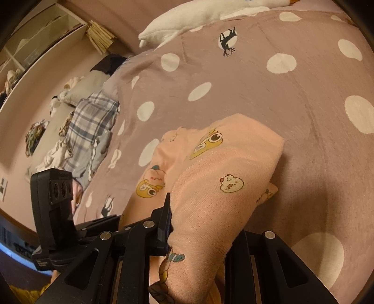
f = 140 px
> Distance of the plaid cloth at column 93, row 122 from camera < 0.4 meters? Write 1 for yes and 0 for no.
0
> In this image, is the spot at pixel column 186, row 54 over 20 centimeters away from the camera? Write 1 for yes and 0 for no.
1
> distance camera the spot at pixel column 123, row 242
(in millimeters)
The camera is 67 millimeters from the spot at pixel column 123, row 242.
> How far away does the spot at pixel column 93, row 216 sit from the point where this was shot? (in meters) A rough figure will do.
About 0.35 meters.
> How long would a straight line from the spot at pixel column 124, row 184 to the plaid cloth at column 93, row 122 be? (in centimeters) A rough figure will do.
I'd say 63 centimeters.
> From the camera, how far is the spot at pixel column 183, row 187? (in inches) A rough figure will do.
Depth: 4 inches.
